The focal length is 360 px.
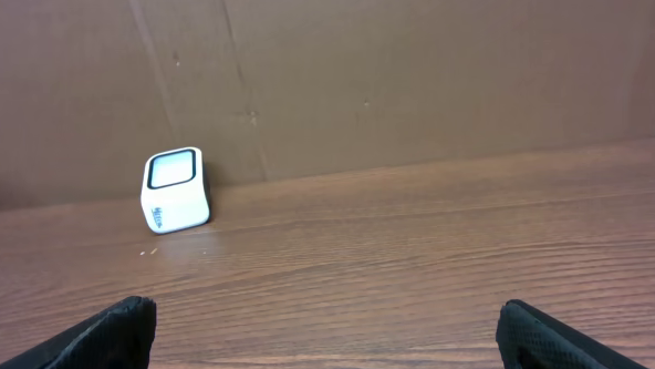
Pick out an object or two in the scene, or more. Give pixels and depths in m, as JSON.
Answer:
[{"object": "brown cardboard wall", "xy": [419, 75], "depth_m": 0.563}]

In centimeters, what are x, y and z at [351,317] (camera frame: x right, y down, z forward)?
(2.2, 12.4, 33.4)

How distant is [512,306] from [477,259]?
317 mm

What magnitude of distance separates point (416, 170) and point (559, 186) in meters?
0.206

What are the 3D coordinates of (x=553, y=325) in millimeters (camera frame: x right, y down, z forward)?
(48, 30, 75)

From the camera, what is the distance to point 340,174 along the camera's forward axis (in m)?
0.633

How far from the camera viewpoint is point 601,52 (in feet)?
1.748

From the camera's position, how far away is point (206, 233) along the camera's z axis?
0.518 metres

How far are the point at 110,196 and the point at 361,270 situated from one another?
22.10 inches

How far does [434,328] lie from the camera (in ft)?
1.014

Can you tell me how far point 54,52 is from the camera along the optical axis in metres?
0.584

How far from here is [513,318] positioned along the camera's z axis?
8.7 centimetres

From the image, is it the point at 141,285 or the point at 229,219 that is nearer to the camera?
the point at 141,285

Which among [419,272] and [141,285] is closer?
[419,272]

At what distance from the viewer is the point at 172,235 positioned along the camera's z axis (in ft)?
1.725

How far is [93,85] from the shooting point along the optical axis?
1.980ft

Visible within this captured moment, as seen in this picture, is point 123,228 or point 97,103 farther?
point 97,103

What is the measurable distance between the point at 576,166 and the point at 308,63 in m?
0.439
